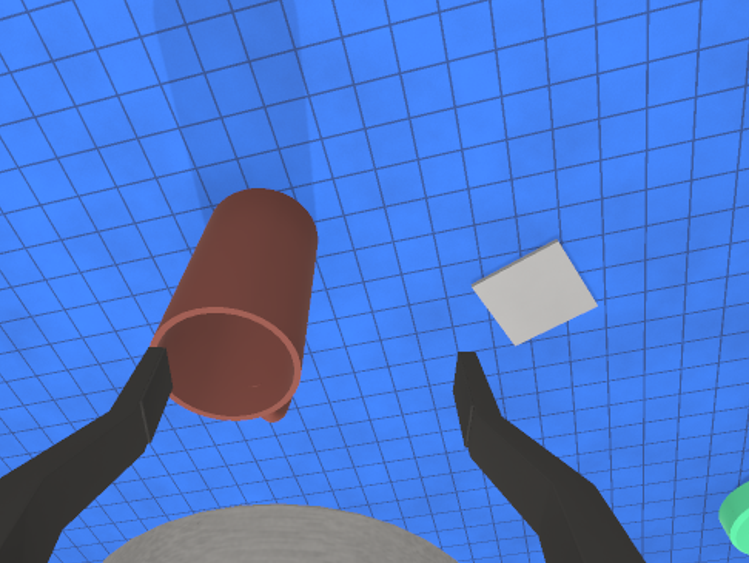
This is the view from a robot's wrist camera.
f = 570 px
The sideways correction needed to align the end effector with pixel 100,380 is 16.8 cm to the left.
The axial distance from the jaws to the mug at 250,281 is 8.2 cm.
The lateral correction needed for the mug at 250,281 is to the left.
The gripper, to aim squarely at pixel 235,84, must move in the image up.
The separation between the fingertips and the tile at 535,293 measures 22.9 cm.
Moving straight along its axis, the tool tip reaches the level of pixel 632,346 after 17.4 cm.
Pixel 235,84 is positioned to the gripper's left.
